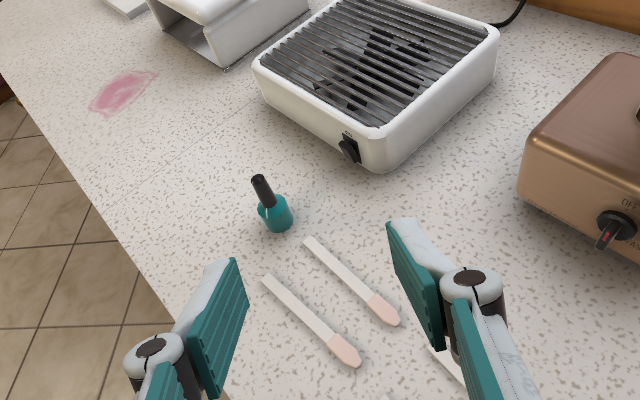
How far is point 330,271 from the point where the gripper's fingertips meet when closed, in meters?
0.23

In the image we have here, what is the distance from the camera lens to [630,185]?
0.959 feet

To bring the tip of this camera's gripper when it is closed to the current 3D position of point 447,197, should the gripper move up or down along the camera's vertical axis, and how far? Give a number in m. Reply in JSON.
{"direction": "up", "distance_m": 0.035}

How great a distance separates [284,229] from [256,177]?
0.07 m

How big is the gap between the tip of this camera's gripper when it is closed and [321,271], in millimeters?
235

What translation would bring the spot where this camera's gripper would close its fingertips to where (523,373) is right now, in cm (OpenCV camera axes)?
(4.5, 0.5, -7.6)

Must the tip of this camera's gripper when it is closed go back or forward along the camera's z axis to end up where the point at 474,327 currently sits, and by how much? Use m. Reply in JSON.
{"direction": "back", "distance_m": 0.067}

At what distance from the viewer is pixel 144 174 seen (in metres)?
0.53

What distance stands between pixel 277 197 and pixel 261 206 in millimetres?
18

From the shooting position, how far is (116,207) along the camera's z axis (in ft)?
1.67

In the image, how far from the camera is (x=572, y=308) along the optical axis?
1.101ft

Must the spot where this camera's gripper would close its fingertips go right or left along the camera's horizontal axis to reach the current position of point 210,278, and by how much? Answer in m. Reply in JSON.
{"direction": "left", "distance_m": 0.040}

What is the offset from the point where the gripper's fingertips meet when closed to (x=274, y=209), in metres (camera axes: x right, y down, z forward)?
(-0.042, -0.024, 0.242)

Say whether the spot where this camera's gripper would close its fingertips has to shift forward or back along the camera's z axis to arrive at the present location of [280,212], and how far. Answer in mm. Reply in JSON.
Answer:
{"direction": "forward", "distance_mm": 244}

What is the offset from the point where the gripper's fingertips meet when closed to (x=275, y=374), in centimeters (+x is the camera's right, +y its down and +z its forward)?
(-3.5, 11.1, 18.6)

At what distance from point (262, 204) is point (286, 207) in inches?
0.96

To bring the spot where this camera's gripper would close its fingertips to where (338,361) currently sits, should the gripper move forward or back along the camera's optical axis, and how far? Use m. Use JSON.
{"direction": "forward", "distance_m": 0.181}

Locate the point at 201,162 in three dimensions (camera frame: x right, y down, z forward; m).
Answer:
(-0.143, -0.045, 0.523)

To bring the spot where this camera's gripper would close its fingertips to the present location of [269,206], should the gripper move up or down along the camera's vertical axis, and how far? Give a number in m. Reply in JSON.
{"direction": "up", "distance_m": 0.026}

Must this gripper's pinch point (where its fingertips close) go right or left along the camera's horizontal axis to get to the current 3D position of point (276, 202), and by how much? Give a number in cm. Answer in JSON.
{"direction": "left", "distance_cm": 4.0}
